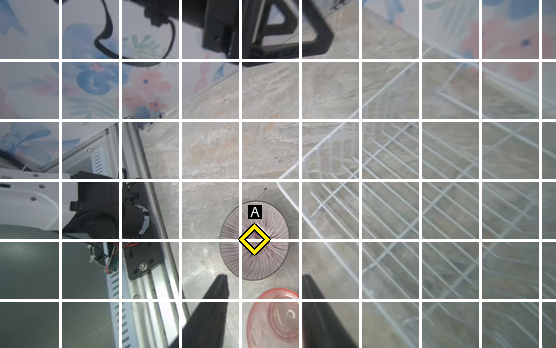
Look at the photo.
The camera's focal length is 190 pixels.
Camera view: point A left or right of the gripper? Left.
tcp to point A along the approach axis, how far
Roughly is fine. 20 centimetres.
